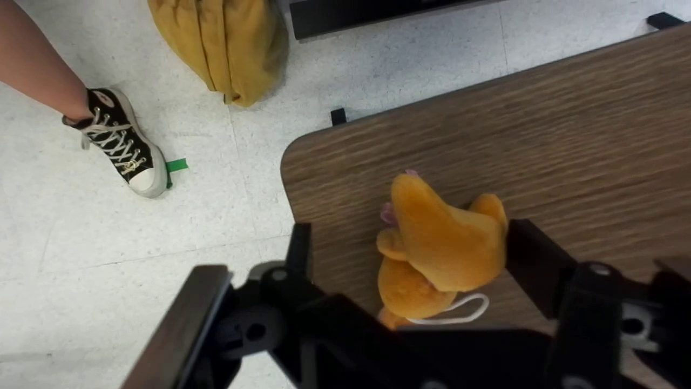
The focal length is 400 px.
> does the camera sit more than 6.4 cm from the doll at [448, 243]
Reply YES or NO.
YES
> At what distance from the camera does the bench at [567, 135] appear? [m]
0.192 m
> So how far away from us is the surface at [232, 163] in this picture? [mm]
958 mm
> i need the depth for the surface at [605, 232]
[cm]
19.8 cm
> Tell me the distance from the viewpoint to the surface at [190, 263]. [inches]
40.3 in
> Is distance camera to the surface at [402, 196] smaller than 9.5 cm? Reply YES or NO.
NO
